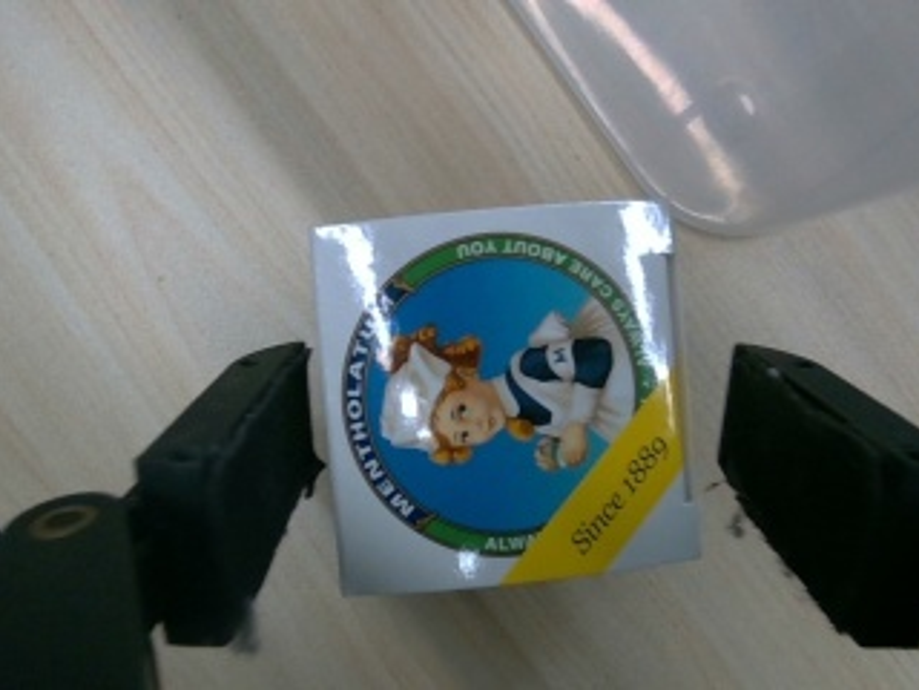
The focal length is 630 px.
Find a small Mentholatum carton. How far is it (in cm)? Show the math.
Location: (501, 352)
Edge pixels: (488, 209), (521, 582)
Apparent size = sqrt((521 - 488)^2 + (582 - 209)^2) = 374 px
Real size: about 4.4 cm
Depth = focal length * real size / apparent size = 630 * 4.4 / 374 = 7.4 cm
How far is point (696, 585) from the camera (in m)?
0.14
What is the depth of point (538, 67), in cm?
13.9
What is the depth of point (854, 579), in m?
0.07
